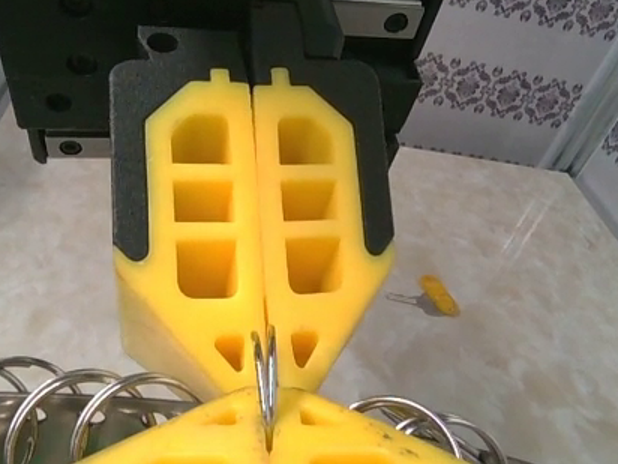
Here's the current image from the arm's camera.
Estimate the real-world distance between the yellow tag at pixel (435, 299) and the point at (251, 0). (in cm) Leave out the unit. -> 46
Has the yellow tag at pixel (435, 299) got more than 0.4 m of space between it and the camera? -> Yes.
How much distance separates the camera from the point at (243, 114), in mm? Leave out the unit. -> 109
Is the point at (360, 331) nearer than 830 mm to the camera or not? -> Yes.
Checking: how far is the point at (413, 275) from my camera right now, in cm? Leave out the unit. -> 57
